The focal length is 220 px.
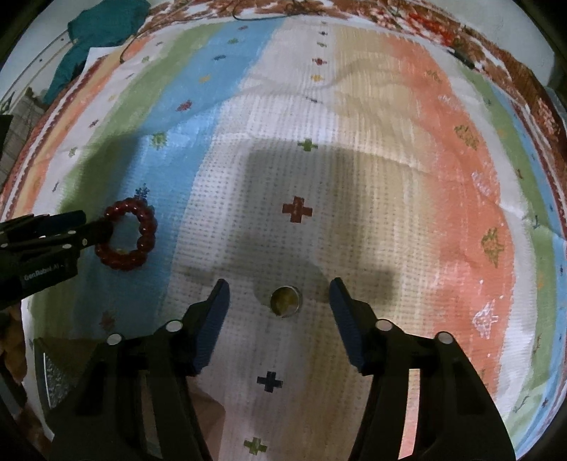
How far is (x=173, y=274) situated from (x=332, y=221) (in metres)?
0.118

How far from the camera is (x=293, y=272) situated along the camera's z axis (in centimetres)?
13.6

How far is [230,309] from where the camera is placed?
0.132 metres

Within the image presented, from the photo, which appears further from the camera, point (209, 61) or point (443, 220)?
point (209, 61)

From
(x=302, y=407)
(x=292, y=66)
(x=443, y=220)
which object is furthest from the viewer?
(x=292, y=66)

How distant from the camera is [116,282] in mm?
140

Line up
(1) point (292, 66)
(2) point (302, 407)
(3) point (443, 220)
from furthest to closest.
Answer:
(1) point (292, 66) > (3) point (443, 220) > (2) point (302, 407)

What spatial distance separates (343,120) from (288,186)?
8.6 cm

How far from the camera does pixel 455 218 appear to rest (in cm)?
14.3

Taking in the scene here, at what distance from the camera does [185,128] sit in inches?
7.12

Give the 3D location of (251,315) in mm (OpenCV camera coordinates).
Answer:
(-20, 52, 130)

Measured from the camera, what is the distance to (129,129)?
0.633ft

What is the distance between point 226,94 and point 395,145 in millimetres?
178

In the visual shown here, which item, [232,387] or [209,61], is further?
[209,61]

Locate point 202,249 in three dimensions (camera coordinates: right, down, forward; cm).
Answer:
(-5.6, 1.2, 14.5)

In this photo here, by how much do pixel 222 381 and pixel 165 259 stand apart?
96mm

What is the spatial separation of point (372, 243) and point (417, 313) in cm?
6.1

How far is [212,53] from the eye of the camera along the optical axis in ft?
0.782

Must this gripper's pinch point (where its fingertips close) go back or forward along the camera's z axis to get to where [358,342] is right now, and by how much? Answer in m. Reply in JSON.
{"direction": "back", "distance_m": 0.056}

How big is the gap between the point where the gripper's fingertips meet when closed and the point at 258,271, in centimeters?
2.2

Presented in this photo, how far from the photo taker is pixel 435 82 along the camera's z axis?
211 millimetres

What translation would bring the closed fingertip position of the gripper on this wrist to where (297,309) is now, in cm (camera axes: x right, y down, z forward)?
(0.8, 1.1, 0.0)

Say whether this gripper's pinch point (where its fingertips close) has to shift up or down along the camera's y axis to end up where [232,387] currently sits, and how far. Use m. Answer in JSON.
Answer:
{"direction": "down", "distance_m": 0.067}

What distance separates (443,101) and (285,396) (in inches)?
14.23

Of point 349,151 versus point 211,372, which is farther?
point 349,151

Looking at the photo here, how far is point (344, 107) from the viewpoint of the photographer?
17.8cm

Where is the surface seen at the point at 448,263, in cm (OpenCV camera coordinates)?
(13.0, 2.5, 13.4)
